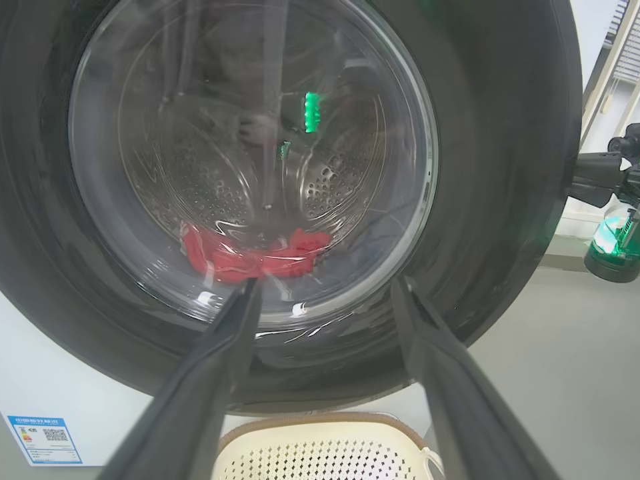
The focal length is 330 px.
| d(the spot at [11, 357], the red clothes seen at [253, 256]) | 28.8 centimetres |
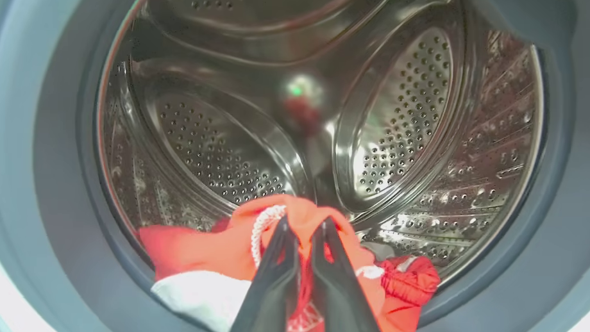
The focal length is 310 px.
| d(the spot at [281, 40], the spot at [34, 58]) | 35.4 centimetres |
